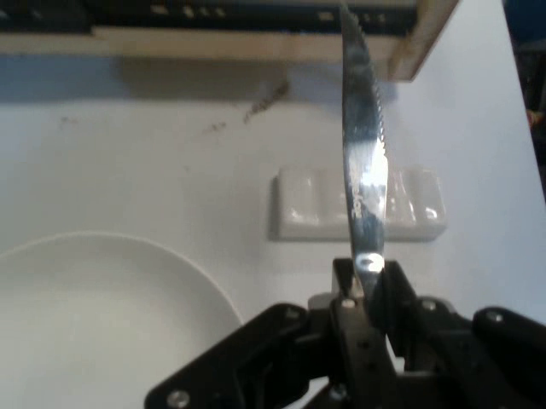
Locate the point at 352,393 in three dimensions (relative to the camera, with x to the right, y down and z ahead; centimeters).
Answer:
(1.5, 3.6, 9.7)

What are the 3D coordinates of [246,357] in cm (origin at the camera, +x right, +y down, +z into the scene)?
(-0.6, 3.5, 11.6)

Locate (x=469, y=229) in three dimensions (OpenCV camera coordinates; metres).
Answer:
(0.128, 0.017, 0.339)

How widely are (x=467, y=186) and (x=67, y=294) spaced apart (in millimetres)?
260

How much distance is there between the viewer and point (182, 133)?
1.127ft

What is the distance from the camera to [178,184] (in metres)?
0.33

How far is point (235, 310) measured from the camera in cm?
27.7

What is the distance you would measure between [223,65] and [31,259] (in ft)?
0.59

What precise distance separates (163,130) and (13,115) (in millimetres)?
95

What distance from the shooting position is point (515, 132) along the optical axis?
1.212ft

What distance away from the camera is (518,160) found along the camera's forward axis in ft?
1.19

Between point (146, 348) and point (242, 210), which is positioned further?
point (242, 210)

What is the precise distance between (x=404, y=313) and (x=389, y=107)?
248 millimetres

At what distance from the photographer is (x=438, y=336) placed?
0.12 metres

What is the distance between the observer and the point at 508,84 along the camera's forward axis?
0.38m

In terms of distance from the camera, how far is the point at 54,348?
0.28 m

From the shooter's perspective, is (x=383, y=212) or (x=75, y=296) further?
(x=75, y=296)

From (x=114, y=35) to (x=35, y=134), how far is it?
0.09 meters

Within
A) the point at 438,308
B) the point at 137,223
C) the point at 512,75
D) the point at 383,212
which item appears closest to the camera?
the point at 438,308

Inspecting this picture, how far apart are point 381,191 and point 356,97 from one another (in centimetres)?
3.5

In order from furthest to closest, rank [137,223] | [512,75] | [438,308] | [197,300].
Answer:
[512,75] > [137,223] > [197,300] > [438,308]

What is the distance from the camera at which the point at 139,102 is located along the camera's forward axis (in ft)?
1.14

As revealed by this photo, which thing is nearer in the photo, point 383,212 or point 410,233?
point 383,212
